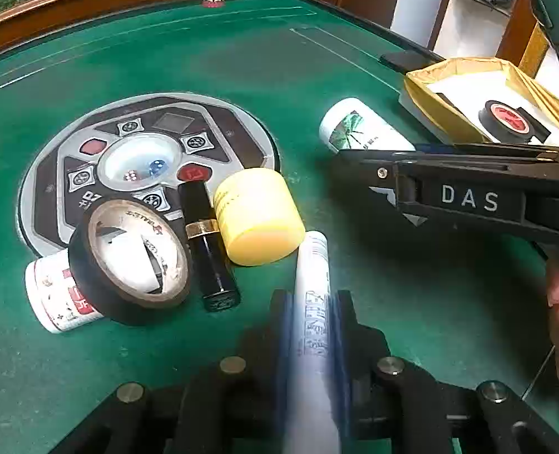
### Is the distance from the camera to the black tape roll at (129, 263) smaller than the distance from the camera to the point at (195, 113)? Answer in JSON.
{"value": true}

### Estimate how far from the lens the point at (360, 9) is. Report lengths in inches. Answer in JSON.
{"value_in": 50.2}

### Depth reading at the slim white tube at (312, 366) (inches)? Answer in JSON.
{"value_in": 3.8}

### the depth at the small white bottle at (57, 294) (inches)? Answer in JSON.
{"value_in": 4.7}

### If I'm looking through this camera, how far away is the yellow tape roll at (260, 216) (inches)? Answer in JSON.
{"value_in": 6.0}

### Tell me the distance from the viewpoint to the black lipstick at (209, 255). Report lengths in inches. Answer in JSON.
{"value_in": 6.2}

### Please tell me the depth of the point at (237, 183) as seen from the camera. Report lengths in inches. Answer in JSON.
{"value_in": 6.4}

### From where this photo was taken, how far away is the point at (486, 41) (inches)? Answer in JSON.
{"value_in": 41.5}

